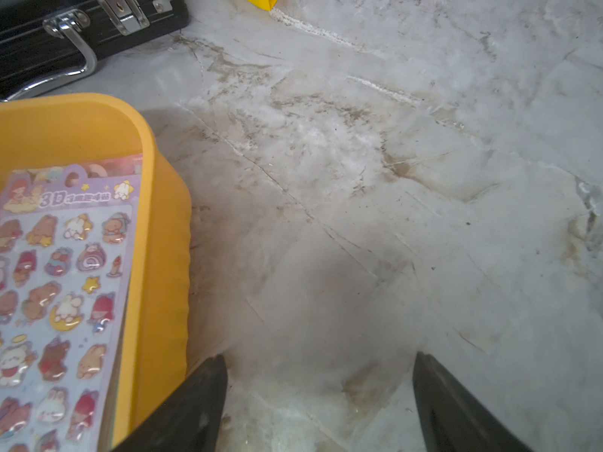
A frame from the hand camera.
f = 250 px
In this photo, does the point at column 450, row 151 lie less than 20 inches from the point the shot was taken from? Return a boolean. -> true
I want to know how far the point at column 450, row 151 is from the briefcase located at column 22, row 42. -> 14.5 inches
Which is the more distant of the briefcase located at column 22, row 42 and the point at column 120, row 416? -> the briefcase located at column 22, row 42
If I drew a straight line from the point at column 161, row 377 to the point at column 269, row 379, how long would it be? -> 2.4 inches
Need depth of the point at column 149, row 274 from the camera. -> 4.9 inches
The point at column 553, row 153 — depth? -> 7.1 inches
